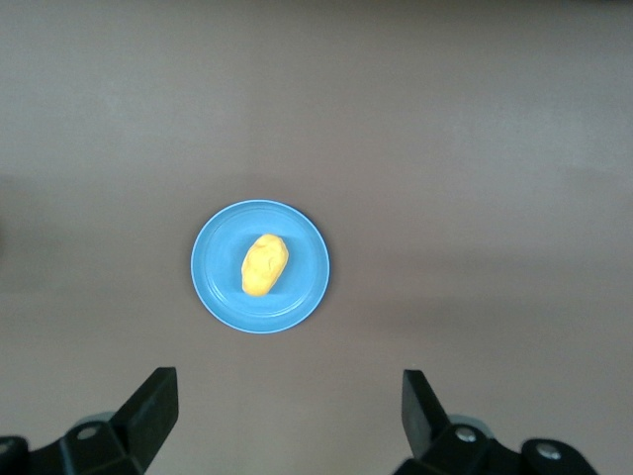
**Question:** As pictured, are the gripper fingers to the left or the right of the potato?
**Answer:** right

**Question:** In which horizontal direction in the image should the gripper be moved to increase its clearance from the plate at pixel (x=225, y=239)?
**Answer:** right

